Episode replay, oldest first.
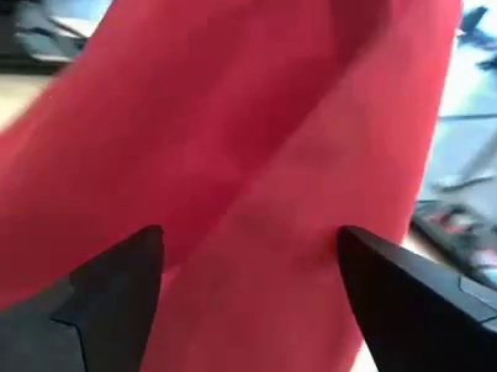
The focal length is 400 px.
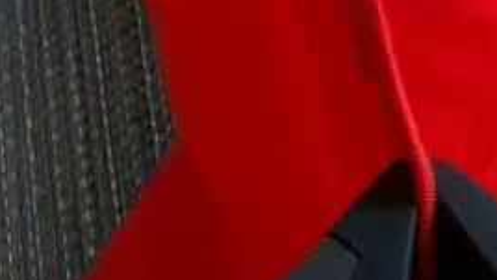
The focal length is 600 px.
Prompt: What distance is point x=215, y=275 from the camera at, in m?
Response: 0.187 meters.

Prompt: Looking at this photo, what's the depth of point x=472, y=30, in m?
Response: 0.220 meters.

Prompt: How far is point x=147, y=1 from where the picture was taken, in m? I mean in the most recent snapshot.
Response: 0.199 meters.

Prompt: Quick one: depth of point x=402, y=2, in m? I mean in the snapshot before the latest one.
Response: 0.110 meters.

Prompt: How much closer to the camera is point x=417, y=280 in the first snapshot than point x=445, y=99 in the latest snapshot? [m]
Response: 0.139 meters.

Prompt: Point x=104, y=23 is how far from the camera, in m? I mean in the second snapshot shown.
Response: 0.214 meters.

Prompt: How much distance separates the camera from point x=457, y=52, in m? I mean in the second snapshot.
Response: 0.217 meters.

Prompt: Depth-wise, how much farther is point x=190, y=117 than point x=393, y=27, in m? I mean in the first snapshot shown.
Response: 0.023 meters.

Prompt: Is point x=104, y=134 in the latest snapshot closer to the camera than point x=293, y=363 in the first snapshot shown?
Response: No.

